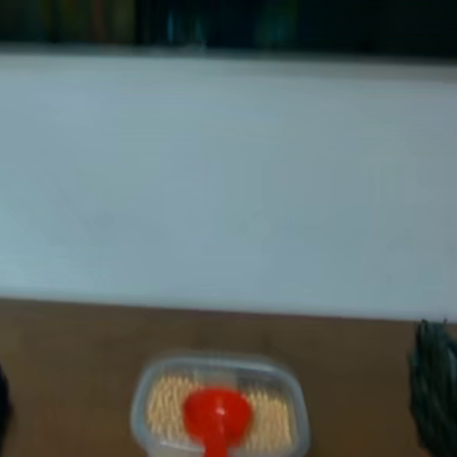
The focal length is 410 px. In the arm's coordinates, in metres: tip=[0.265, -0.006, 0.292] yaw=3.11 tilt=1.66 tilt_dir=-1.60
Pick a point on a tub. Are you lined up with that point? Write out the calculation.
Tub: at (271, 422)
Going straight down, the gripper lands: below the picture
Gap right in the picture ≈ 0.079 m
Gap up in the picture ≈ 0.229 m
Picture right, in the arm's axes = (cos(yaw), sin(yaw)) = (cos(3.11), sin(3.11)) = (-1.000, 0.032)
Picture up, in the arm's axes = (-sin(yaw), cos(yaw)) = (-0.032, -1.000)
Move = gap right * picture right + gap up * picture up = 0.079 * (-1.000, 0.032) + 0.229 * (-0.032, -1.000) = (-0.086, -0.226) m
Target = tip + move = (0.265, -0.006) + (-0.086, -0.226) = (0.179, -0.232) m
Distance to move = sqrt((-0.086)^2 + (-0.226)^2) = 0.242 m
Lined up (within 0.02 m)? 0.242 >= 0.02, so no
